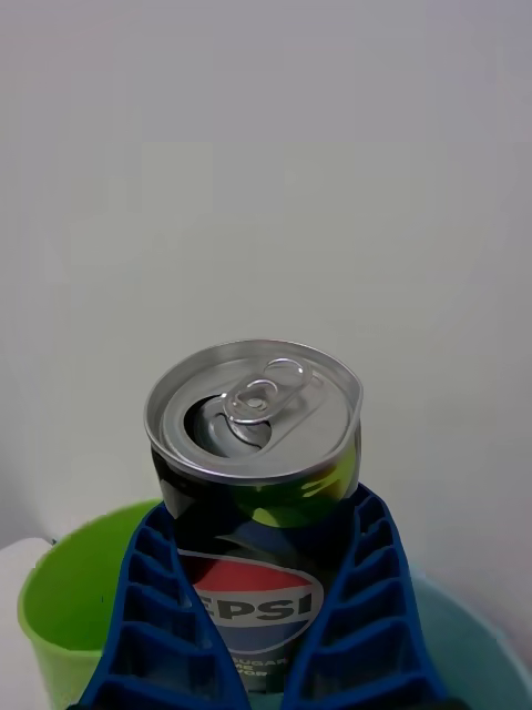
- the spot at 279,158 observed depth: 27.1 centimeters
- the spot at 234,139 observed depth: 28.9 centimeters
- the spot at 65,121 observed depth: 39.5 centimeters
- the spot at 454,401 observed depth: 23.9 centimeters
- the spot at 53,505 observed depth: 66.7 centimeters
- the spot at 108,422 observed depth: 48.4 centimeters
